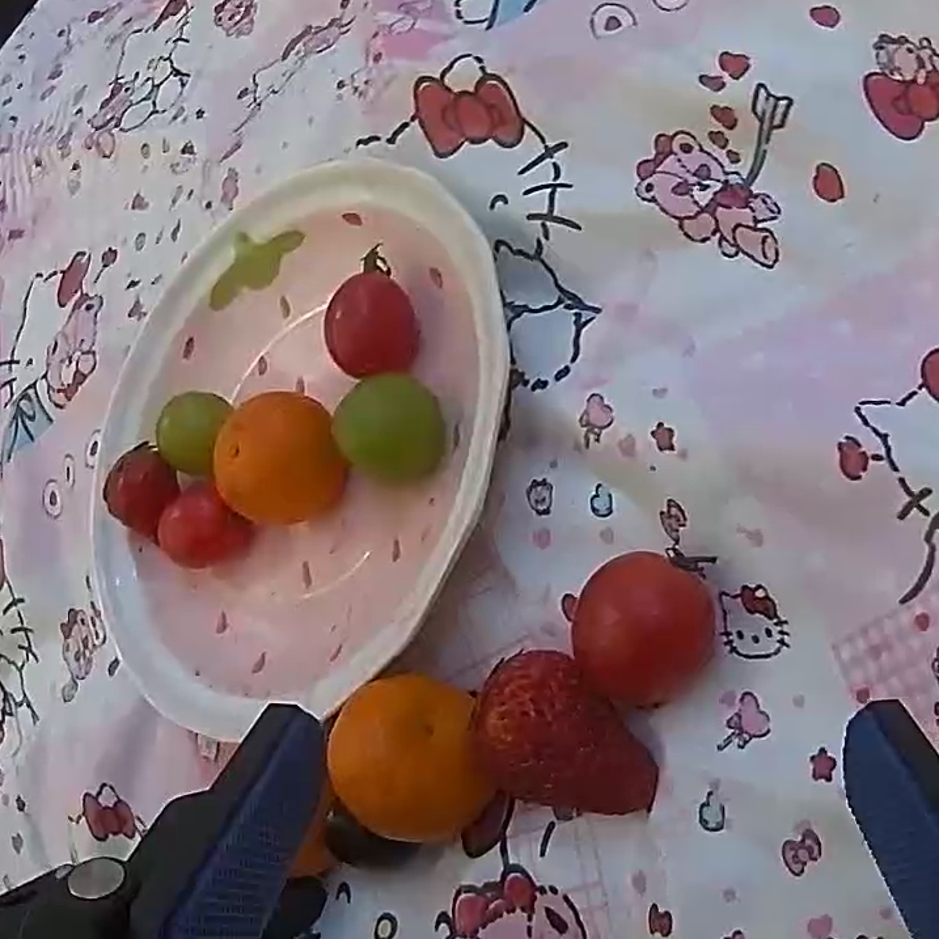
Q: If the small red tomato at (x=641, y=620) were nudged slightly to the left from the camera's view, would the small red tomato at (x=641, y=620) and the green fruit at (x=386, y=424) end up closer together or further apart?
[A] closer together [B] further apart
A: [A]
Q: If a spotlight sweeping sideways lit the strawberry at (x=553, y=743) first and then the green fruit at (x=386, y=424), which way was it moving, right or left?
[A] left [B] right
A: [A]
Q: Sliding a ruler held flat across the picture from its bottom edge upward, which of the small red tomato at (x=641, y=620) or the green fruit at (x=386, y=424) does the ruler reach first?
[A] the green fruit [B] the small red tomato
A: [B]
Q: To centre the small red tomato at (x=641, y=620) in the next shot, should the wrist yaw left or right?
[A] right [B] left
A: [A]
